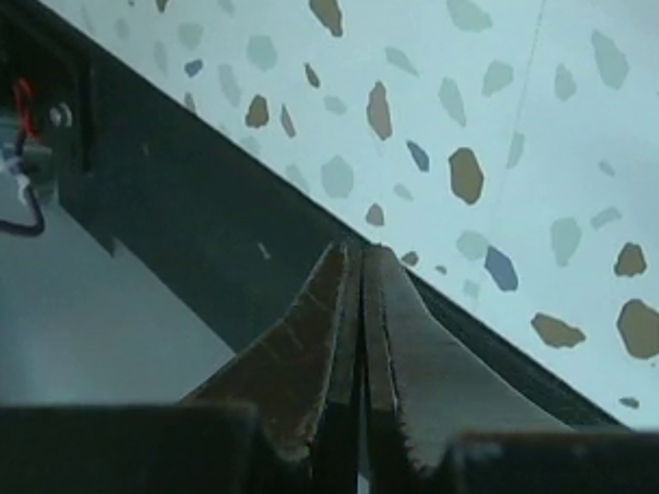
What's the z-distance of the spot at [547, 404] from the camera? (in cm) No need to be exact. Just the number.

28

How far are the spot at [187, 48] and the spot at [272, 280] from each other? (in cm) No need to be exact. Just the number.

11

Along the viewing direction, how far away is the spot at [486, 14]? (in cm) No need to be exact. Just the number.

24

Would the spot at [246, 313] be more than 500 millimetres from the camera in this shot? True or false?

false

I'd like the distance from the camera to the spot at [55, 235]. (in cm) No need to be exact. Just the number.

57

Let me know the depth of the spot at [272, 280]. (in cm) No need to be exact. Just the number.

38

